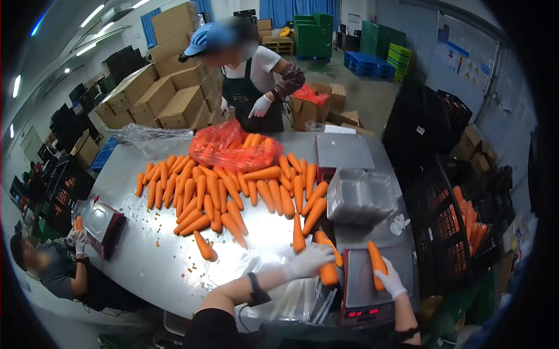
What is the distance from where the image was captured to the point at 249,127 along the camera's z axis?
1.111 metres

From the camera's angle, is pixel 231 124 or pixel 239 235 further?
pixel 231 124

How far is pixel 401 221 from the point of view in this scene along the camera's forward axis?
677 mm

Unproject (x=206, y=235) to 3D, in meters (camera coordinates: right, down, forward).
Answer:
(-0.292, 0.290, 0.749)

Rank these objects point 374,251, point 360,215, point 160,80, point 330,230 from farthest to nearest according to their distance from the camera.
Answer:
1. point 160,80
2. point 330,230
3. point 360,215
4. point 374,251

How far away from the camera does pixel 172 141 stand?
114.4cm

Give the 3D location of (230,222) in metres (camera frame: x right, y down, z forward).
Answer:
(-0.178, 0.226, 0.765)

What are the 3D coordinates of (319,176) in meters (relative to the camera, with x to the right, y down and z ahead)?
(0.240, 0.021, 0.850)

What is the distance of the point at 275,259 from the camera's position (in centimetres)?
65.0

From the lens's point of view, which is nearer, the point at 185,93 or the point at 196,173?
the point at 196,173

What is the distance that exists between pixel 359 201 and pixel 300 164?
1.219 ft

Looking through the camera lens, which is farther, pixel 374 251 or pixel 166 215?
pixel 166 215

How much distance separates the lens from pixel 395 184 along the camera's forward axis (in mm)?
842

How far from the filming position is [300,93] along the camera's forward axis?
76.79 inches

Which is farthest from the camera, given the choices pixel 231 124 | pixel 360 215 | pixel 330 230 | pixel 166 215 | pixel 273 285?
pixel 231 124

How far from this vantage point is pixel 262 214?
2.642 feet

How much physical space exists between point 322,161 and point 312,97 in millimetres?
1479

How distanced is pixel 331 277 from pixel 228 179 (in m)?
0.650

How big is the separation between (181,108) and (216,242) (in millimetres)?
983

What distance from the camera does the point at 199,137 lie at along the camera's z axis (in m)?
0.975

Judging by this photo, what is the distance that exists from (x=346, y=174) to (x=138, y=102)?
1.478 metres

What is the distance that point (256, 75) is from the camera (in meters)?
0.857

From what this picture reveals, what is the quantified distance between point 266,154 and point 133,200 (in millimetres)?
908
